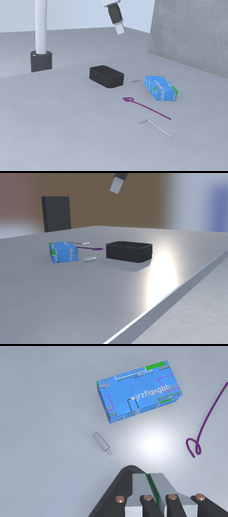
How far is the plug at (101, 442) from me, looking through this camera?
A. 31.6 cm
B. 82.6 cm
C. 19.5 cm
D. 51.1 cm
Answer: A
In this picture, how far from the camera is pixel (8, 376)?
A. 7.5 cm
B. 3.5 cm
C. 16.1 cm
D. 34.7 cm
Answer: D
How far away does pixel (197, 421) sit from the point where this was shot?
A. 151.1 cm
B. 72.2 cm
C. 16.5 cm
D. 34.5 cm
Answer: D
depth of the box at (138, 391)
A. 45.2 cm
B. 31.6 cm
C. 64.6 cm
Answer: B
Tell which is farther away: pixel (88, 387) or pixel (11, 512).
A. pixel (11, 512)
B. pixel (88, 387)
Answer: B
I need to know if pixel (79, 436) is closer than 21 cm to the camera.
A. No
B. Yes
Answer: A
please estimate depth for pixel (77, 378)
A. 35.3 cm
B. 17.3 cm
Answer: A
